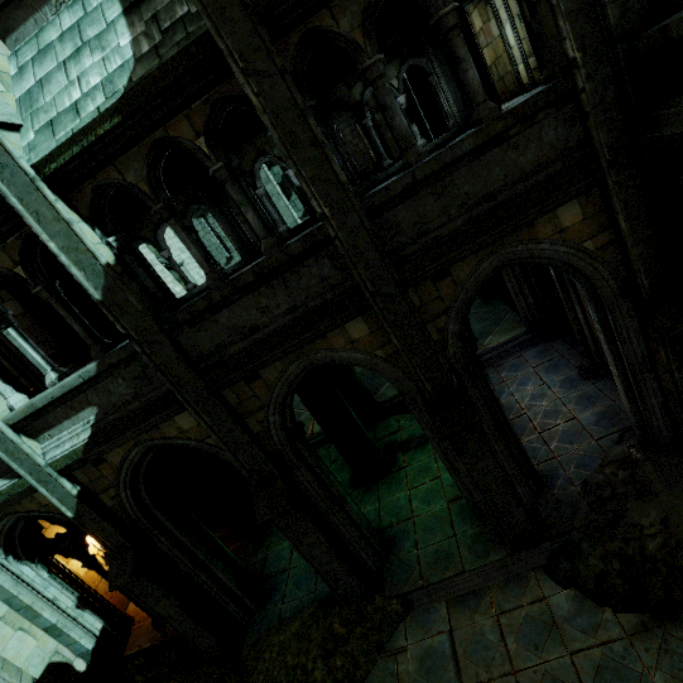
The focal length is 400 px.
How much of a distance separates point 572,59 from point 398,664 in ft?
28.5

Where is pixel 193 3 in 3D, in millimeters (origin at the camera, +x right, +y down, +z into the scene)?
(-1504, -3487, 4339)

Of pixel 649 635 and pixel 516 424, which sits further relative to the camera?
pixel 516 424

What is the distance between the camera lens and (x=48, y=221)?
5.29m

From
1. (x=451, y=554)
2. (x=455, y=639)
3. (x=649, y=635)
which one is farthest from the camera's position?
(x=451, y=554)

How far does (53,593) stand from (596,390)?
12329 millimetres

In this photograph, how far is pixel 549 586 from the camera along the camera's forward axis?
6129mm

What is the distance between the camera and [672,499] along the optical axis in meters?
5.86

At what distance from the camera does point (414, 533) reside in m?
8.17

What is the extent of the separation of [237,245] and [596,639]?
10738mm

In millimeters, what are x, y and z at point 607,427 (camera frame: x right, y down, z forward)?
(5304, 1714, 7678)

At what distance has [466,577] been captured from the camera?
6840mm

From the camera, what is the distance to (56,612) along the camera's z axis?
28.3 feet

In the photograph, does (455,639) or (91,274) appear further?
(455,639)

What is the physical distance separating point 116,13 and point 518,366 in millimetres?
10702

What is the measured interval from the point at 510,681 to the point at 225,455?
17.7 feet

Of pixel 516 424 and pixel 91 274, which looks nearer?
pixel 91 274

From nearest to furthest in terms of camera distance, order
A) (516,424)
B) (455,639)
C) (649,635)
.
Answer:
(649,635) < (455,639) < (516,424)

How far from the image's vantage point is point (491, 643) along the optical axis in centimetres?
591

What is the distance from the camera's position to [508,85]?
1571 centimetres

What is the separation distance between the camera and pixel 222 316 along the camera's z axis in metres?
5.91

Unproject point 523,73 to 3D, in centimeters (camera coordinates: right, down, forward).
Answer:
(649, -944, 1412)

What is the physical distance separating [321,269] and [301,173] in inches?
49.0
